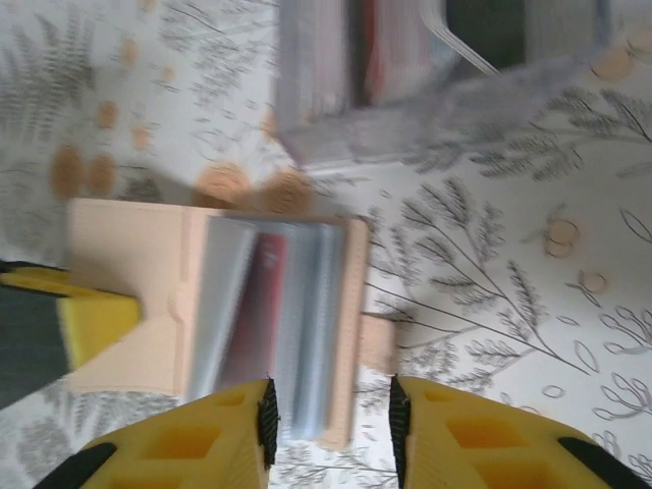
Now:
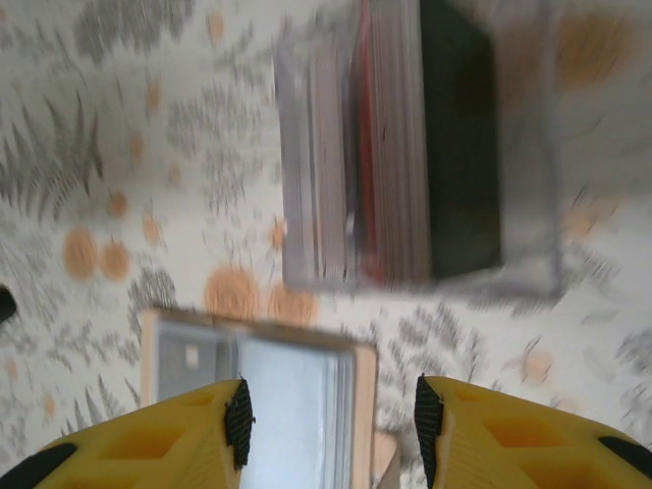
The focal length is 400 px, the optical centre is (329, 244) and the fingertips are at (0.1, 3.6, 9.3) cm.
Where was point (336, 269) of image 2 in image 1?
[332, 98]
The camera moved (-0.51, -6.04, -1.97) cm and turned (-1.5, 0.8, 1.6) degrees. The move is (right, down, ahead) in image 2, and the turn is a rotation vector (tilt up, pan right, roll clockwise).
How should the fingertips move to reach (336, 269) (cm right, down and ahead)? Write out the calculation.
Same point in image 1: (332, 98)
Lens distortion: small
Without the rotation = (332, 98) rotated by (1.5, -0.8, -1.6) degrees = (322, 86)
Disparity in y = 86 - 269 = -183 px
Pixels from centre = 86 - 244 = -158 px
Depth = (focal length · move down - pixels from centre · move ahead) / disparity = (400 · (-6.04) - (-158) · (-1.97)) / (-183) = (-2416 - 311.26) / (-183) = -2727.26 / (-183) = 14.9 cm
Right of the camera = (x - centre x) · depth / focal length = (336 - 329) · 14.9 / 400 = 0.3 cm
Down from the camera = (y - centre y) · depth / focal length = (269 - 244) · 14.9 / 400 = 0.9 cm
From the fingertips = (right, down, depth) - fingertips = (0.3, 0.9, 14.9) - (0.1, 3.6, 9.3) = (0.2, -2.7, 5.6) cm
Would the fingertips close on that exact spot? no
